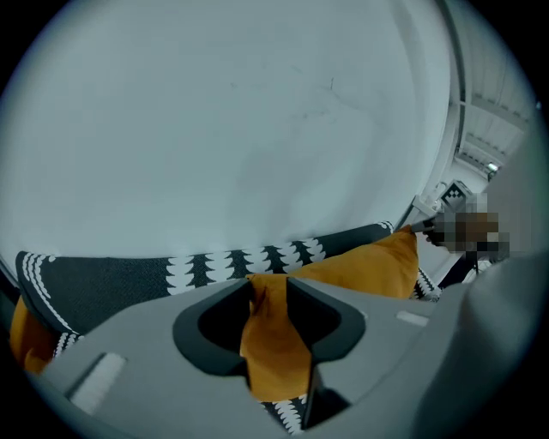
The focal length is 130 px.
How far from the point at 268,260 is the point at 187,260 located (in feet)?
0.490

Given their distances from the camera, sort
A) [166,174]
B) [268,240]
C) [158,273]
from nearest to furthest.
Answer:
[166,174]
[158,273]
[268,240]

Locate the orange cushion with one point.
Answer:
(369, 266)

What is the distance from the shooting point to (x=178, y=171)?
5.54 inches

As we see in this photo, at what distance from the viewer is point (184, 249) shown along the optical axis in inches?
7.92

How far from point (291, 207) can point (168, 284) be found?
255 millimetres

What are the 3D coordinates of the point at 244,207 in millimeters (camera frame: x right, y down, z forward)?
(-47, -17, 207)

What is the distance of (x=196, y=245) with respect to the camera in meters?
0.209

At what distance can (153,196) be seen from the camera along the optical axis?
141mm

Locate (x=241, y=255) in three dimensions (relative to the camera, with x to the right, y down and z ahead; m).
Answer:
(-0.060, 0.070, 0.234)

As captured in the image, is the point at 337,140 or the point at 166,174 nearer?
the point at 166,174

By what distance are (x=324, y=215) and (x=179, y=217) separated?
290 mm

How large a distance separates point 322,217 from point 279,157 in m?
0.180

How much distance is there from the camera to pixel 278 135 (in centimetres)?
16.2

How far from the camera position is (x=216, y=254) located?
221 millimetres

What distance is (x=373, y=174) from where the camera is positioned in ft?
0.941

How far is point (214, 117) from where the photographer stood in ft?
0.405
